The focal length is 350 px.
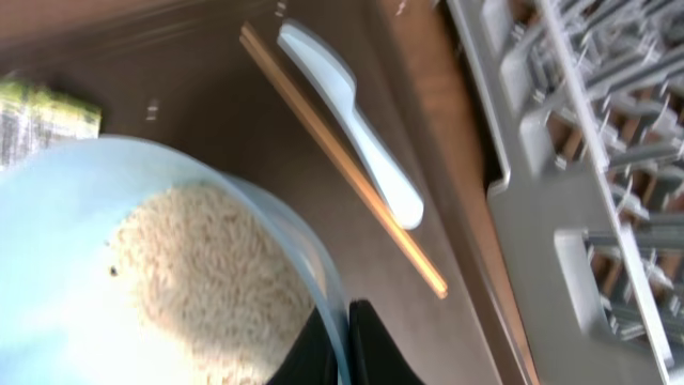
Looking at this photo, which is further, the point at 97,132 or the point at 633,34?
the point at 633,34

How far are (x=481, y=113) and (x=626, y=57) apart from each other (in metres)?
0.122

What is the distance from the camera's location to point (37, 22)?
9.57 inches

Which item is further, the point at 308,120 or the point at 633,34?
the point at 633,34

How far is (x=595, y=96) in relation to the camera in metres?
0.264

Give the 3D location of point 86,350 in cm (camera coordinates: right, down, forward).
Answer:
(-8.5, 5.1, 11.2)

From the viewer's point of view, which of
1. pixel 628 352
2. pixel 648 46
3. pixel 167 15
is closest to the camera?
pixel 628 352

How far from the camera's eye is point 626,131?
274 millimetres

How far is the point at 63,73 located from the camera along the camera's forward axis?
0.238m

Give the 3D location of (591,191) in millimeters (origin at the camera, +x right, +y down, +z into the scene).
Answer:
(124, -1, 173)

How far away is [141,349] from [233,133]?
0.165m

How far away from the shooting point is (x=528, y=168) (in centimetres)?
21.1

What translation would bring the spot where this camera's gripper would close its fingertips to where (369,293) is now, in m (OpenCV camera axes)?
(0.018, 0.037, 0.150)

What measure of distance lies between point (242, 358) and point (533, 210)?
18.8 centimetres

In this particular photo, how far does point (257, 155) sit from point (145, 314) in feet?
0.494

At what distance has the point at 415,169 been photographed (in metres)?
0.257

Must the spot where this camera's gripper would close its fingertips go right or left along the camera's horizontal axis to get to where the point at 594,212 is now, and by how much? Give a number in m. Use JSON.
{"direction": "right", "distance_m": 0.127}

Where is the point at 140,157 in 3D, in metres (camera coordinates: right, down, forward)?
(-0.064, -0.011, 0.108)

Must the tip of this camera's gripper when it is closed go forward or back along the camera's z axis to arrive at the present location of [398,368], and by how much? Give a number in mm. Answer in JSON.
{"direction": "back", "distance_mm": 37}

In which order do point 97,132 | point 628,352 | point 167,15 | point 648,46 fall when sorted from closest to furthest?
point 628,352
point 97,132
point 167,15
point 648,46

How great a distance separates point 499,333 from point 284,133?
0.211 m

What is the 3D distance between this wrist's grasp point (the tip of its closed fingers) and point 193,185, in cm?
6.2

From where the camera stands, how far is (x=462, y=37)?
0.803 ft

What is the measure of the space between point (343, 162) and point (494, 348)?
0.173 metres

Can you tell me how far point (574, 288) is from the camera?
0.202 metres

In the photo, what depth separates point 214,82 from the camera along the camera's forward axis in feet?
0.819

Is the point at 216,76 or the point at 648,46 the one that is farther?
the point at 648,46
